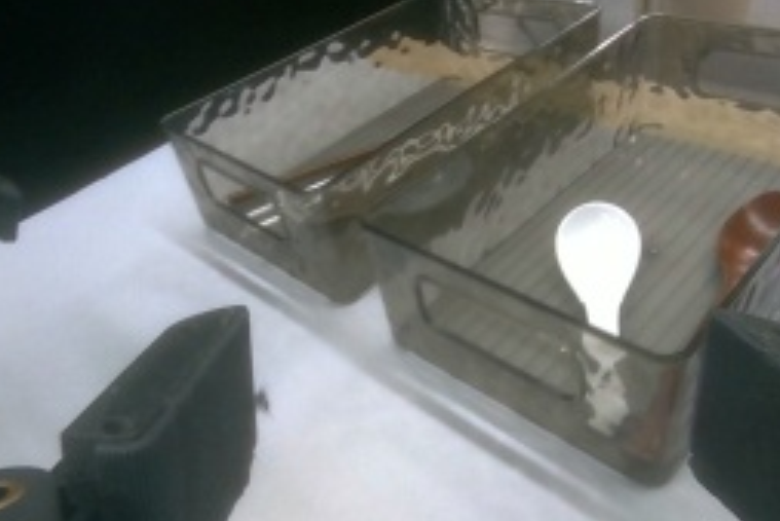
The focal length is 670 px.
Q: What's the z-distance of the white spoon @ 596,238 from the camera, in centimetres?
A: roughly 34.7 cm
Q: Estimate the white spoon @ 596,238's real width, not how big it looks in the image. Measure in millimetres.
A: roughly 40 mm
